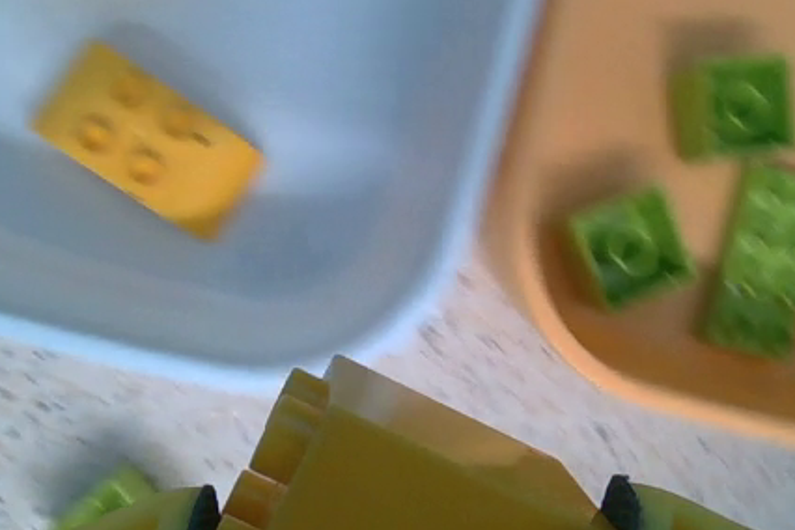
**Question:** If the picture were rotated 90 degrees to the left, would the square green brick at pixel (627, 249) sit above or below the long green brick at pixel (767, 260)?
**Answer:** Below

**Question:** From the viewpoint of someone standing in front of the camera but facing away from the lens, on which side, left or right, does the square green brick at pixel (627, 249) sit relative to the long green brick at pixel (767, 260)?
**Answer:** Left

